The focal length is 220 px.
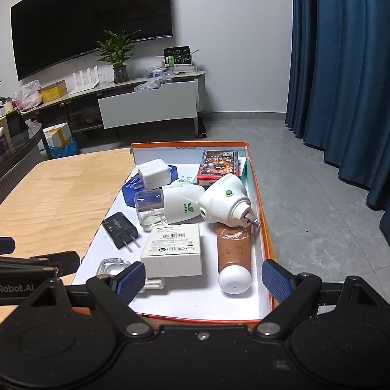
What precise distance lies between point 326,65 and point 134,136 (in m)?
1.452

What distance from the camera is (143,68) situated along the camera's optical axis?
1549 millimetres

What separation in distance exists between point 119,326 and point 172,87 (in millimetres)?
1352

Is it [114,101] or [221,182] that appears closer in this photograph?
[221,182]

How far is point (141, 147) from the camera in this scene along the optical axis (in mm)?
438

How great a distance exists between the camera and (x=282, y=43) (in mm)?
1367

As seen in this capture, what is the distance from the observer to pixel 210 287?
229 mm

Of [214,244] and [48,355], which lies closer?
[48,355]

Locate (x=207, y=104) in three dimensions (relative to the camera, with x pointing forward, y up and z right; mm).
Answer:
(1765, 763, 98)

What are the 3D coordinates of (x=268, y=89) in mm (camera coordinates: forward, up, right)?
(1651, 884, 598)

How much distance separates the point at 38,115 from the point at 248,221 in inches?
71.18

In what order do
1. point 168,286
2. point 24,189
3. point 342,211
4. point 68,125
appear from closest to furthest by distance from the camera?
point 168,286
point 24,189
point 342,211
point 68,125

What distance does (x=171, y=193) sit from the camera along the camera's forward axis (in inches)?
11.29

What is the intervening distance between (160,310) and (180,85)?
4.150ft

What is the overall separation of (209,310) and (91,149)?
1643mm

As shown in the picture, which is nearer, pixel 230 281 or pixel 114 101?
pixel 230 281

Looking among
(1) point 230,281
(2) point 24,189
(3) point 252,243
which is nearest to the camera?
(1) point 230,281

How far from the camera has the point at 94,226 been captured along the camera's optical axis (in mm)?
322

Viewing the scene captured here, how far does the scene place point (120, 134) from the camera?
5.617 feet

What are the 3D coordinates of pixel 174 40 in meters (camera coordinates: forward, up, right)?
(1.414, 1.191, -0.170)

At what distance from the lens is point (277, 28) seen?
1.290 m

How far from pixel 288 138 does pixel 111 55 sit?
4.605 feet

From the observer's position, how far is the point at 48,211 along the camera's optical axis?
36.5 cm
